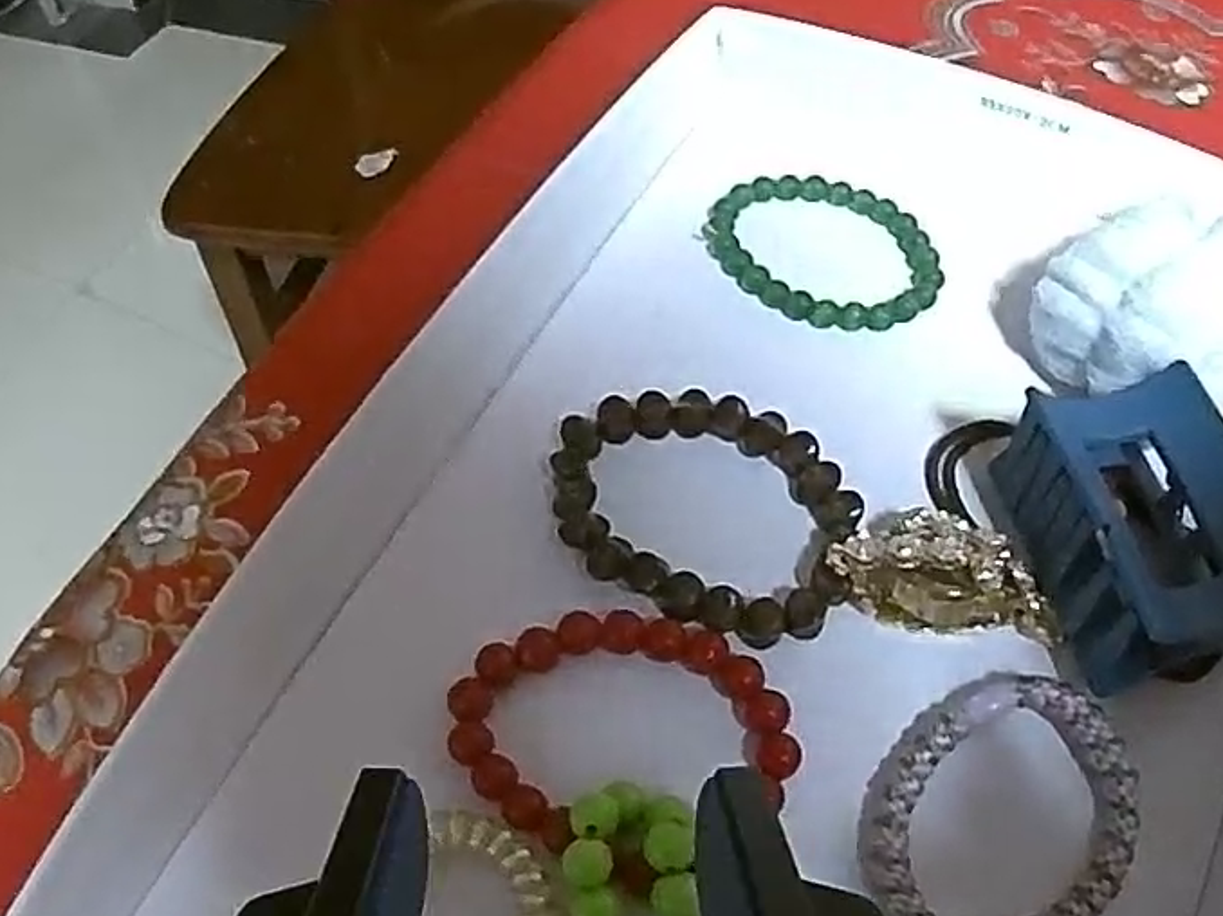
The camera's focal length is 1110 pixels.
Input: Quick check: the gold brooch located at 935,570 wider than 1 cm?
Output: Yes.
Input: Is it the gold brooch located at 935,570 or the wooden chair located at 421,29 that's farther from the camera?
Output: It would be the wooden chair.
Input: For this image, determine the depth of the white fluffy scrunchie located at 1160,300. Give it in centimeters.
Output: It's about 23.5 cm away.
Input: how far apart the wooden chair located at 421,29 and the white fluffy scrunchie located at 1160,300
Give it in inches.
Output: Best guess: 36.2 in.
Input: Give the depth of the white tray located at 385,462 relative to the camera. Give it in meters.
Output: It's roughly 0.251 m from the lens.
